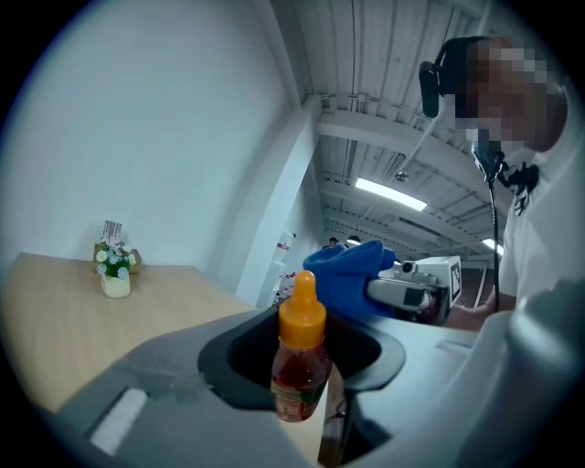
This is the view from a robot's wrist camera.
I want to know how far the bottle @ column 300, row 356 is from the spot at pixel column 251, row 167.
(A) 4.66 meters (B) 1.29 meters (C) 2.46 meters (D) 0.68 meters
B
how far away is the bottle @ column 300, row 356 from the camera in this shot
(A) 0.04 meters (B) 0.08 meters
B
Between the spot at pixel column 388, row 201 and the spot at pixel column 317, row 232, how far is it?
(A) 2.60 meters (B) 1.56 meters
A
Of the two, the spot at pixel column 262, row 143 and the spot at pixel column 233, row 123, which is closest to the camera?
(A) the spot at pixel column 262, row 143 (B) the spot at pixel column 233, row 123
B
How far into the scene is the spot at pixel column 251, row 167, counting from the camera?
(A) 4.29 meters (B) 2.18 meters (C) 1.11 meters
C
